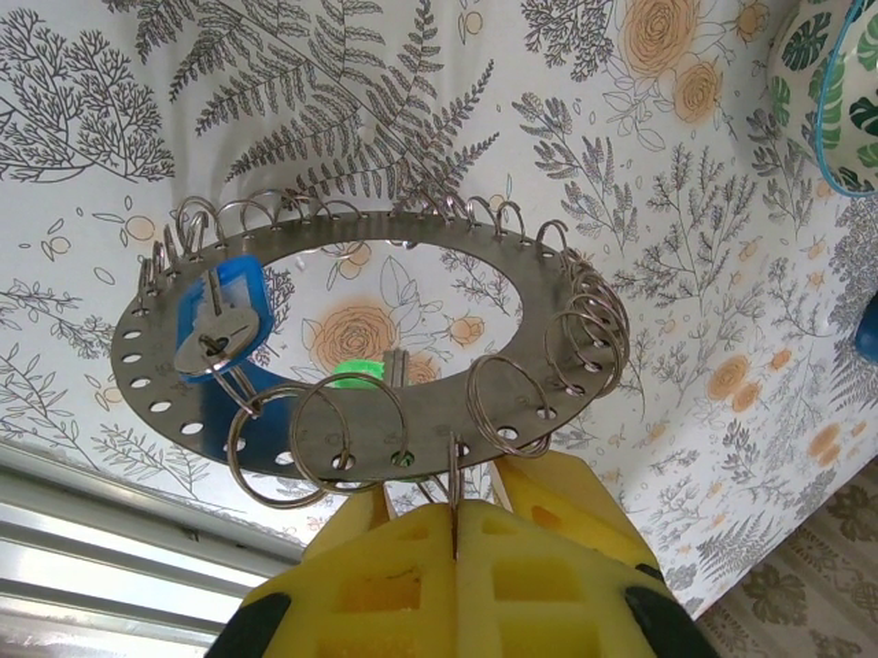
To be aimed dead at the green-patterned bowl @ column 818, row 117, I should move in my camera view up.
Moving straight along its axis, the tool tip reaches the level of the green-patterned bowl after 167 millimetres.
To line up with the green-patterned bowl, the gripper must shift right.
